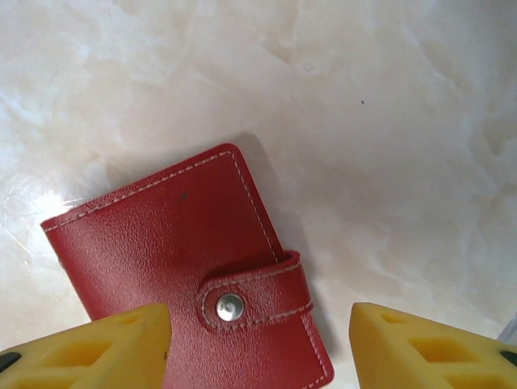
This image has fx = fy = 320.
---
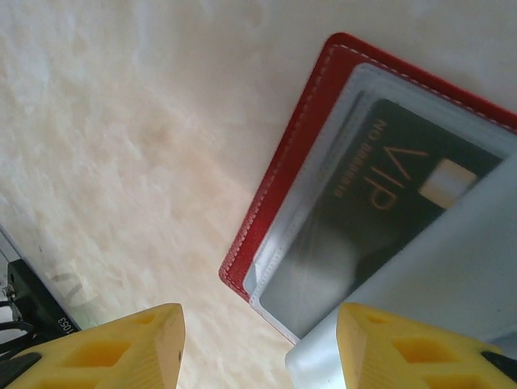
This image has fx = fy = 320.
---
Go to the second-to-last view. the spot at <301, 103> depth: 116 mm
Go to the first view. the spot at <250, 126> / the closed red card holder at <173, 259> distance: 55 mm
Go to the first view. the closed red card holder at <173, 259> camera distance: 112 mm
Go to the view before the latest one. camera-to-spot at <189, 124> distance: 117 mm
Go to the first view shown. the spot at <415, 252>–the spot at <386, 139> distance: 47 mm
